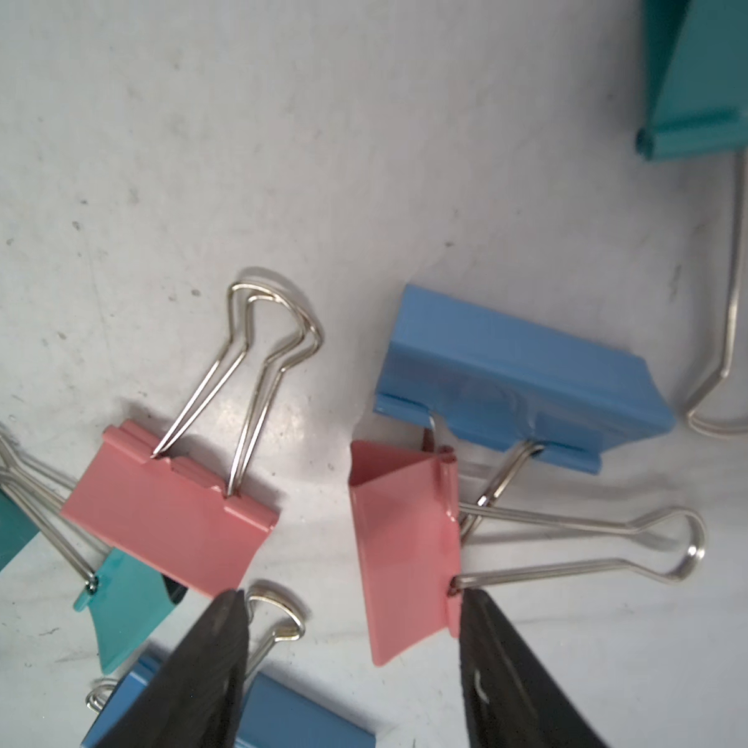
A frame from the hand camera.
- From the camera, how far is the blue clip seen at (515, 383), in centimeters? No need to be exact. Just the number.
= 8
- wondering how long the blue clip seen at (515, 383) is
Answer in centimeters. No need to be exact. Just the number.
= 5
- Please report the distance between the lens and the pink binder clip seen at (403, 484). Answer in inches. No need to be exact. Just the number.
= 4
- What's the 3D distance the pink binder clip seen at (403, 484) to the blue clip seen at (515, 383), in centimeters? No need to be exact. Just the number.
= 3
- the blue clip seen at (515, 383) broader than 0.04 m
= No
